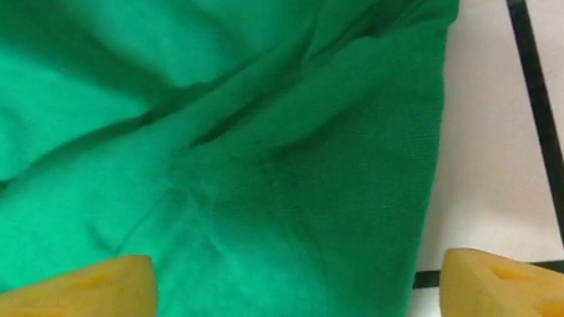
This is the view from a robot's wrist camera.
the green cloth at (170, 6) height off gripper centerline, wrist view: 0.034 metres up
the green cloth left-right relation to gripper: left
TCP to the green cloth along tool axis: 0.064 metres
